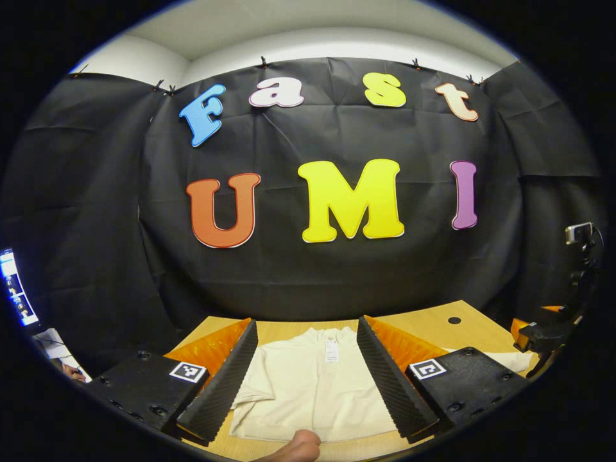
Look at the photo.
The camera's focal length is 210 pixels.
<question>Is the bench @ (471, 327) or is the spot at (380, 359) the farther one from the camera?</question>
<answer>the bench @ (471, 327)</answer>
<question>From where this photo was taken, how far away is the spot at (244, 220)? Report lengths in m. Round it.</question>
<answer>0.65 m</answer>
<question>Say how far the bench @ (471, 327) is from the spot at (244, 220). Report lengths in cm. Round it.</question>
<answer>87 cm</answer>
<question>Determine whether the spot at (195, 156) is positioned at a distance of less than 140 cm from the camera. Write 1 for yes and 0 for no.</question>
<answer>1</answer>
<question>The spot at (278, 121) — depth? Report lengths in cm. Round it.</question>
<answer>63 cm</answer>
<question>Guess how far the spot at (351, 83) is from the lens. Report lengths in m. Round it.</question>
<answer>0.59 m</answer>
